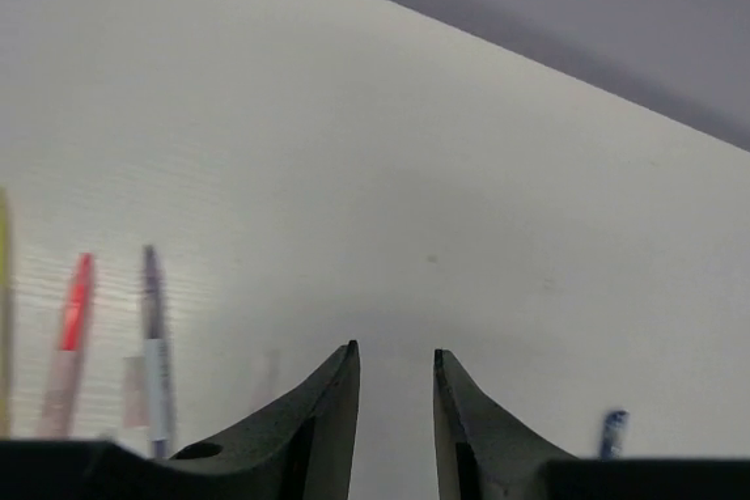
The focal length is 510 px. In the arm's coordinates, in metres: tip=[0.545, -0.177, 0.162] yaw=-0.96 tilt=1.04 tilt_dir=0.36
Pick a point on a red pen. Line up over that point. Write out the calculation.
Red pen: at (62, 386)
Going straight down, the gripper lands at: (304, 355)
Offset right in the image ≈ -0.113 m
Offset up in the image ≈ -0.016 m
Image right, in the arm's axes = (cos(yaw), sin(yaw)) = (cos(-0.96), sin(-0.96)) = (0.574, -0.819)
Image up, in the arm's axes = (-sin(yaw), cos(yaw)) = (0.819, 0.574)
Move = offset right × image right + offset up × image up = -0.113 × (0.574, -0.819) + (-0.016) × (0.819, 0.574) = (-0.078, 0.083) m
Target = tip + move = (0.545, -0.177) + (-0.078, 0.083) = (0.467, -0.094) m
Distance to move = √((-0.078)² + 0.083²) = 0.114 m
Lined up to begin with (within 0.02 m)? 0.114 ≥ 0.02, so no
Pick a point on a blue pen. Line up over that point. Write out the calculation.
Blue pen: at (155, 346)
Going straight down, the gripper lands at: (304, 355)
Offset right in the image ≈ -0.075 m
Offset up in the image ≈ 0.003 m
Image right, in the arm's axes = (cos(yaw), sin(yaw)) = (cos(-0.96), sin(-0.96)) = (0.574, -0.819)
Image up, in the arm's axes = (-sin(yaw), cos(yaw)) = (0.819, 0.574)
Move = offset right × image right + offset up × image up = -0.075 × (0.574, -0.819) + 0.003 × (0.819, 0.574) = (-0.041, 0.063) m
Target = tip + move = (0.545, -0.177) + (-0.041, 0.063) = (0.504, -0.114) m
Distance to move = √((-0.041)² + 0.063²) = 0.075 m
Lined up to begin with (within 0.02 m)? 0.075 ≥ 0.02, so no
